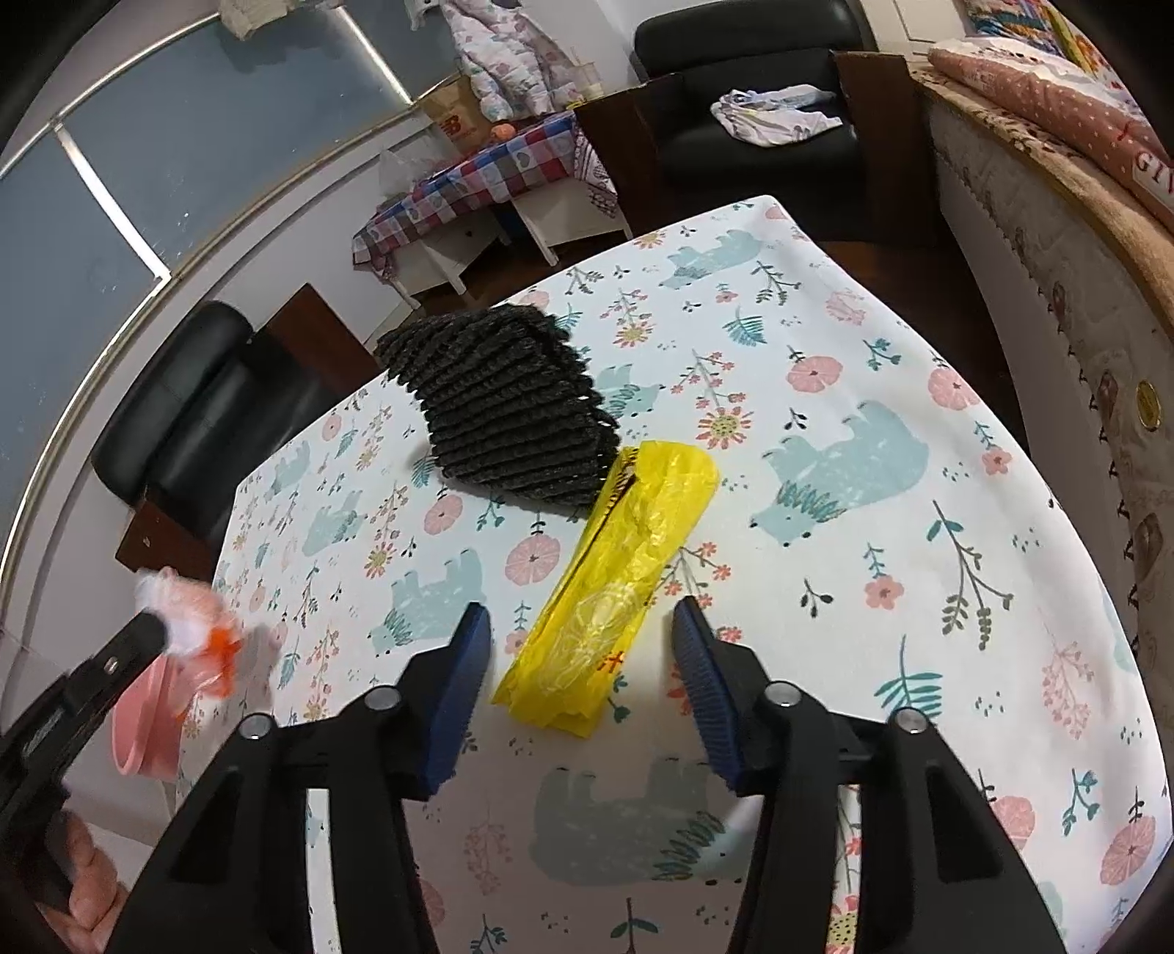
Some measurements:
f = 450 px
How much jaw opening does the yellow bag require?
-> 27 mm
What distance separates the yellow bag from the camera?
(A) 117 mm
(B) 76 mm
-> A
